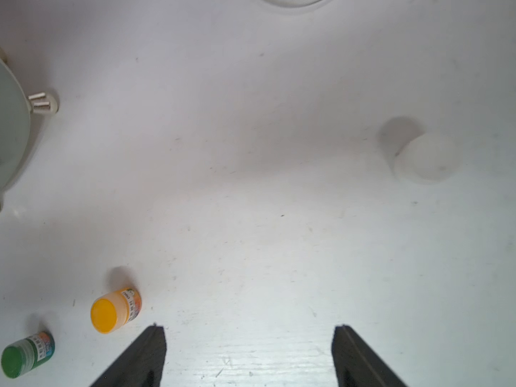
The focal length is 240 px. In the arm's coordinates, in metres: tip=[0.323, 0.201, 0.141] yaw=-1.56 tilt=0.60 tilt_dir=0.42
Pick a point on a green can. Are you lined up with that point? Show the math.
Green can: pixel (27, 353)
Going straight down, the gripper lands at: (285, 271)
Error right in the picture ≈ -0.277 m
Error up in the picture ≈ -0.094 m
Picture right, in the arm's axes = (cos(yaw), sin(yaw)) = (cos(-1.56), sin(-1.56)) = (0.011, -1.000)
Picture up, in the arm's axes = (-sin(yaw), cos(yaw)) = (1.000, 0.011)
Move = error right × picture right + error up × picture up = -0.277 × (0.011, -1.000) + (-0.094) × (1.000, 0.011) = (-0.097, 0.276) m
New position = tip + move = (0.323, 0.201) + (-0.097, 0.276) = (0.226, 0.477) m
Length of the move = √((-0.097)² + 0.276²) = 0.293 m
Lined up (within 0.02 m)? 0.293 ≥ 0.02, so no
